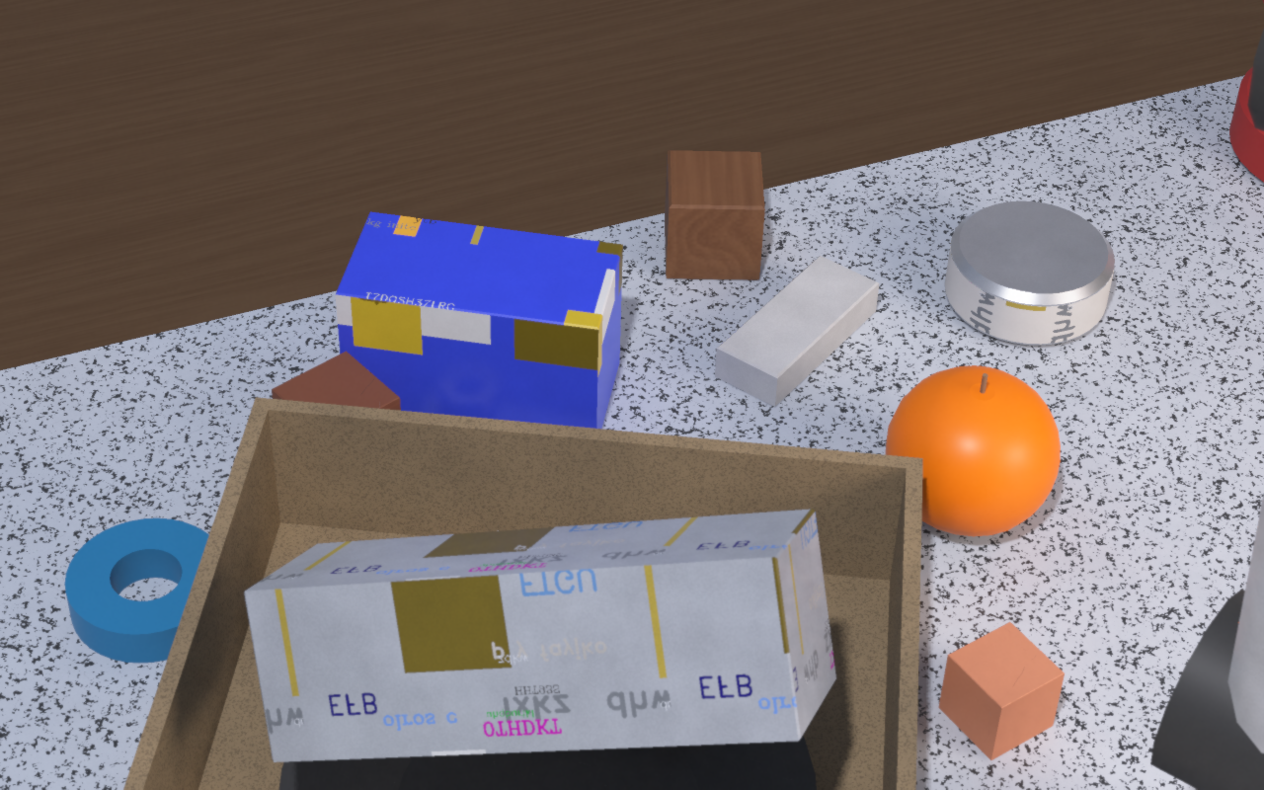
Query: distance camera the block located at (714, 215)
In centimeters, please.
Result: Around 120.8 centimeters
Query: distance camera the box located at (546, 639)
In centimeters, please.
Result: Around 85.9 centimeters
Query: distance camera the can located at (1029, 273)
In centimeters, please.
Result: Around 119.3 centimeters
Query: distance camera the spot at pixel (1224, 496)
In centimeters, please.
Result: Around 112.6 centimeters
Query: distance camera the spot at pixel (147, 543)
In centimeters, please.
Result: Around 105.9 centimeters
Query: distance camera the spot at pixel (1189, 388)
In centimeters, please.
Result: Around 118.3 centimeters
